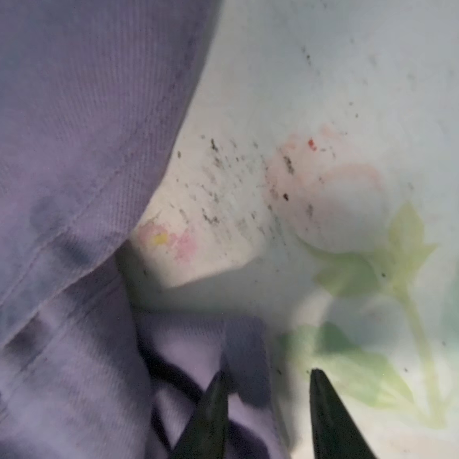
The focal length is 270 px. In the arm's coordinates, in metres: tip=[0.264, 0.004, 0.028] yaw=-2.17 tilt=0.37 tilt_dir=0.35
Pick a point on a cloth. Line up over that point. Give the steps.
Cloth: at (38, 81)
Where the gripper would land: (273, 352)
Offset right in the picture ≈ -0.081 m
Offset up in the picture ≈ 0.095 m
Picture right, in the arm's axes = (cos(yaw), sin(yaw)) = (cos(-2.17), sin(-2.17)) = (-0.564, -0.826)
Picture up, in the arm's axes = (-sin(yaw), cos(yaw)) = (0.826, -0.564)
Move = offset right × picture right + offset up × picture up = -0.081 × (-0.564, -0.826) + 0.095 × (0.826, -0.564) = (0.124, 0.013) m
Goal = tip + move = (0.264, 0.004) + (0.124, 0.013) = (0.388, 0.017) m
Distance to move = √(0.124² + 0.013²) = 0.125 m
Lined up before moving (within 0.02 m)? 0.125 ≥ 0.02, so no
